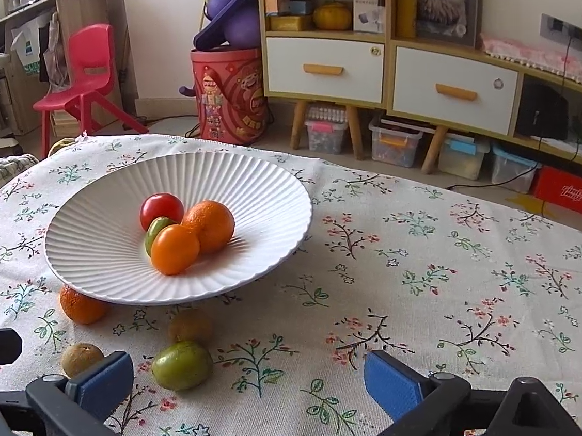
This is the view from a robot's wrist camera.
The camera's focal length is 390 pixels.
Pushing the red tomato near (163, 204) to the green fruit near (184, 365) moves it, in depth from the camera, closer
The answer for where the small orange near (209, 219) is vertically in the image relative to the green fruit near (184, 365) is up.
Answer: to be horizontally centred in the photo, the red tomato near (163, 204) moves right.
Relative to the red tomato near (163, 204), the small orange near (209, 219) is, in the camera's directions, 0.042 metres right, 0.016 metres down and 0.031 metres back.
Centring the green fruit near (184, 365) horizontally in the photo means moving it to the right.
